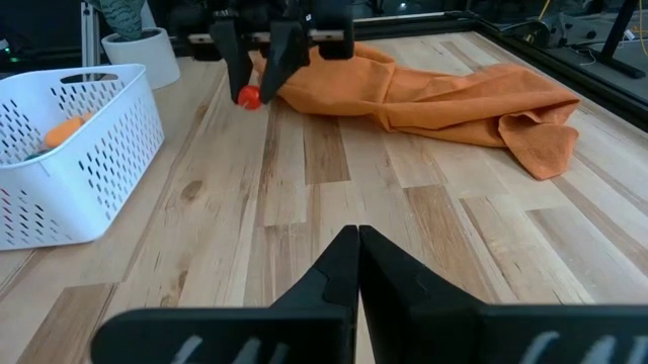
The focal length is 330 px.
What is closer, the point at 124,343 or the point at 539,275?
the point at 124,343

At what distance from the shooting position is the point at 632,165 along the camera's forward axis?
12.18 inches

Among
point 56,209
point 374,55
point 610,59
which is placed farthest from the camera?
point 610,59

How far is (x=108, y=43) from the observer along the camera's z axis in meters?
0.491

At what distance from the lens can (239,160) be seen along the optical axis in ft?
1.134

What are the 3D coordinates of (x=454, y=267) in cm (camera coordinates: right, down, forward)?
(9.0, 6.0, 23.5)

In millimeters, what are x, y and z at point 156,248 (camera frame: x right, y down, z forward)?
(-138, 52, 262)

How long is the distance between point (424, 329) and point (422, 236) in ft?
0.708

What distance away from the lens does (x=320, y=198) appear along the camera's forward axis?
0.970 ft

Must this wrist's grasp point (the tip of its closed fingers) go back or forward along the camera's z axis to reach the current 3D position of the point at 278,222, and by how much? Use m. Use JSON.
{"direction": "forward", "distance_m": 0.166}

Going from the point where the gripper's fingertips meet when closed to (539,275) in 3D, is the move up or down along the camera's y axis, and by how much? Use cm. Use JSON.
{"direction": "down", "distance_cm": 4.6}

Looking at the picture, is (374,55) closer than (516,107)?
No

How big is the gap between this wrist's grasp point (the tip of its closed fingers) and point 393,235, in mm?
158

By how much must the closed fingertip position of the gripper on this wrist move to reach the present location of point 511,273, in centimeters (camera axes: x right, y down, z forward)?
(11.8, 4.5, 12.0)

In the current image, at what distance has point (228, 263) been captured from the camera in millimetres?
248

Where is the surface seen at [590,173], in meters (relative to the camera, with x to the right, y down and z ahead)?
(0.244, -0.009, 0.303)

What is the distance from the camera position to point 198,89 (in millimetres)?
500

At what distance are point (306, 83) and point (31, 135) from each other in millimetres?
300

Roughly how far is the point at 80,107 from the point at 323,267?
1.346ft

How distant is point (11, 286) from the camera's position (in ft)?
0.793

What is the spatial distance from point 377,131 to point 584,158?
0.207 metres

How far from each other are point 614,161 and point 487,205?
0.150 meters

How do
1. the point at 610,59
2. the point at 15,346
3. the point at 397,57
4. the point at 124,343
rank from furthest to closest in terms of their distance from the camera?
the point at 610,59 > the point at 397,57 > the point at 15,346 > the point at 124,343

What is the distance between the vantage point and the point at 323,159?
340mm

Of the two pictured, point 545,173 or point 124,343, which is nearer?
point 124,343

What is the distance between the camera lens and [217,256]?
0.830 feet

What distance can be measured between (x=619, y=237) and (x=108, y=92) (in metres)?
0.497
